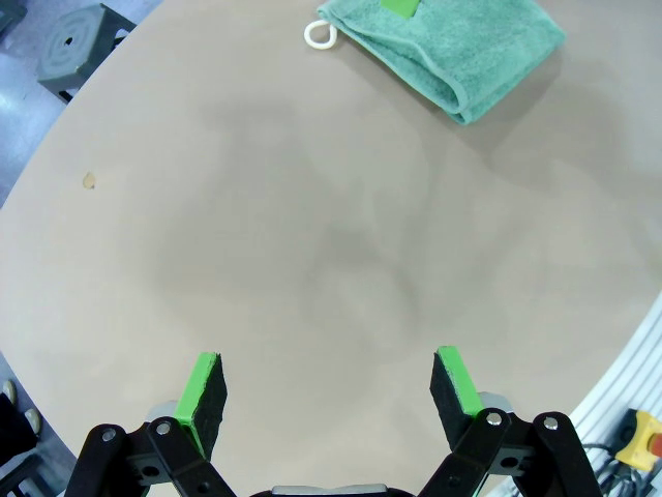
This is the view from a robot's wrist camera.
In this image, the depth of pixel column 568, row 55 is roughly 28.8 cm.
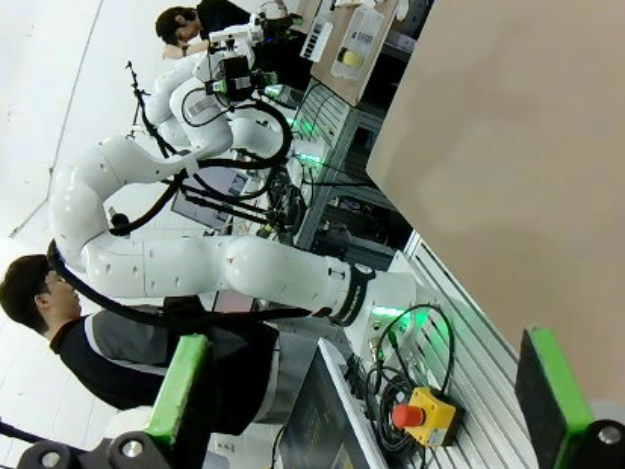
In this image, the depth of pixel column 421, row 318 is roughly 103.2 cm.
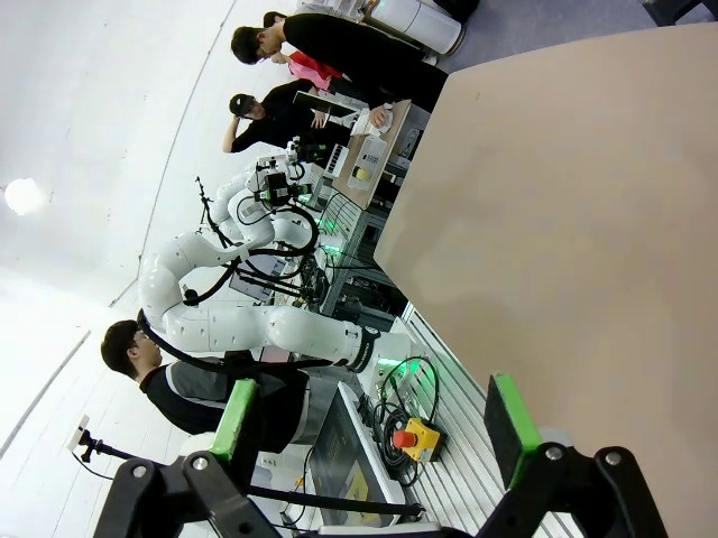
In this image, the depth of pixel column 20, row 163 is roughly 308.9 cm.
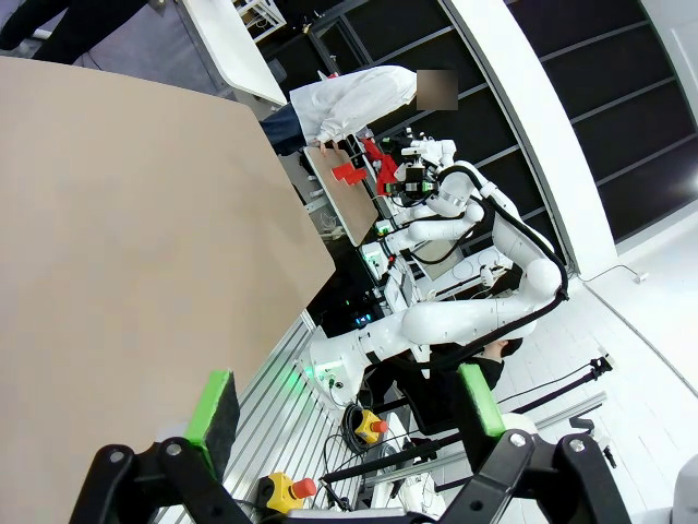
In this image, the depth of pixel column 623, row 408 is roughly 212.0 cm.
